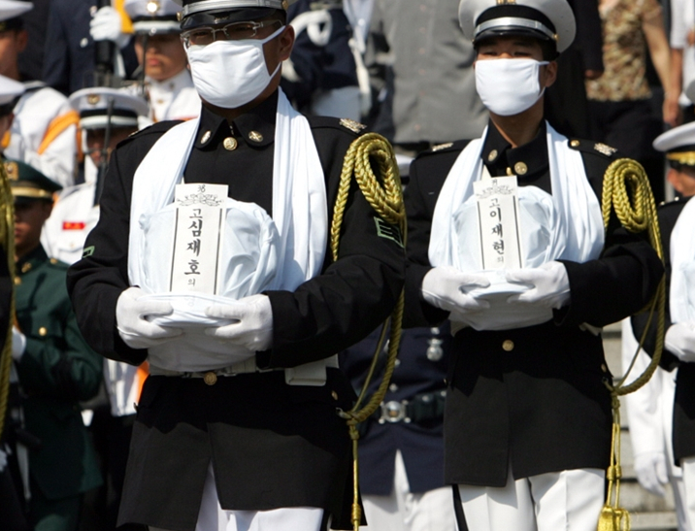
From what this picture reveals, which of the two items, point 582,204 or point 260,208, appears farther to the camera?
point 582,204

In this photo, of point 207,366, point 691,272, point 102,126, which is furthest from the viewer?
point 102,126

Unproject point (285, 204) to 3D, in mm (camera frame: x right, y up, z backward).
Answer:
(-153, 151, -9788)

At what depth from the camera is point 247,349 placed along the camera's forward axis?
9.37 m

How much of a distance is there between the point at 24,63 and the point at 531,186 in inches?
510

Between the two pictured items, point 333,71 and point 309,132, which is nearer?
point 309,132

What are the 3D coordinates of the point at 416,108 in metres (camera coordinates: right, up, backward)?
(0.41, 0.93, -23.39)

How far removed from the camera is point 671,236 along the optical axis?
16.2 meters

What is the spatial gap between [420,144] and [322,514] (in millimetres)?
14065

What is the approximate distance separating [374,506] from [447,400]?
15.4 ft

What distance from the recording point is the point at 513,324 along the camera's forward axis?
39.9 ft

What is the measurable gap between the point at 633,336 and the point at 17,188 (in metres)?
2.65

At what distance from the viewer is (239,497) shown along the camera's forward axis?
948 centimetres

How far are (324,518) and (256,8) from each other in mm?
1326

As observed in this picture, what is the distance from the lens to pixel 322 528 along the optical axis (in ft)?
31.6

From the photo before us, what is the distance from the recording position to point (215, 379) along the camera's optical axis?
9.67 metres

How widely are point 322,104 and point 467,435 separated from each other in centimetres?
995

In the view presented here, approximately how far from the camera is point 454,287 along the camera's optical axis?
11.9m

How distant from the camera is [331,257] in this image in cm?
999

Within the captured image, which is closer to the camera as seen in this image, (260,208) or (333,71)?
(260,208)

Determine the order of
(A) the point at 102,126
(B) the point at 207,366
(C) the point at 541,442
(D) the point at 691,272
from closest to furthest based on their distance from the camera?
(B) the point at 207,366 → (C) the point at 541,442 → (D) the point at 691,272 → (A) the point at 102,126

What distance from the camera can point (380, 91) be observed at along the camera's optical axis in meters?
24.8

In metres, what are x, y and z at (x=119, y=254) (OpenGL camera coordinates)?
(-0.58, 0.03, -10.12)
